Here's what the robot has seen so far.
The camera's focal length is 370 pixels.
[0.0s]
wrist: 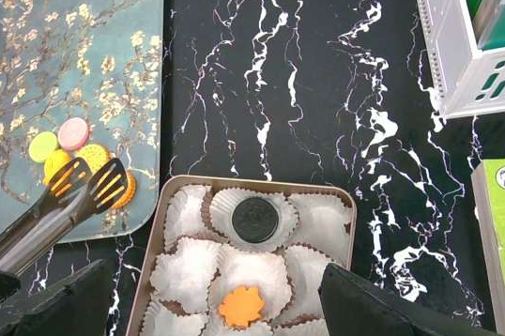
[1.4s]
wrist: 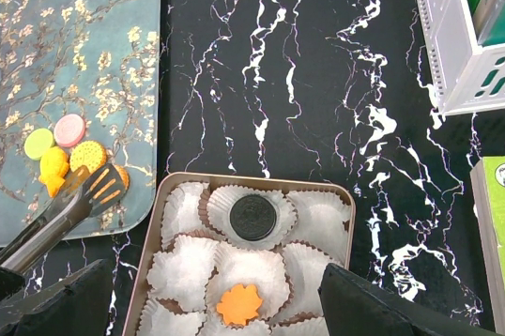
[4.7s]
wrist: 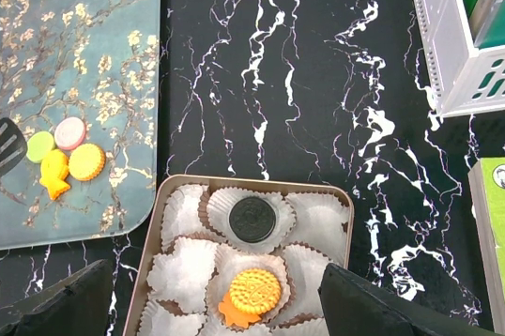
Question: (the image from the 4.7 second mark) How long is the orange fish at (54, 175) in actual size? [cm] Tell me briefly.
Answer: It's 6.3 centimeters long.

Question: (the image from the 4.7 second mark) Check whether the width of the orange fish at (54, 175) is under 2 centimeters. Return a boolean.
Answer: False

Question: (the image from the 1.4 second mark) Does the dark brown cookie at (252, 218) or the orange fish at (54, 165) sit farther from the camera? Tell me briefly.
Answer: The more distant is the orange fish.

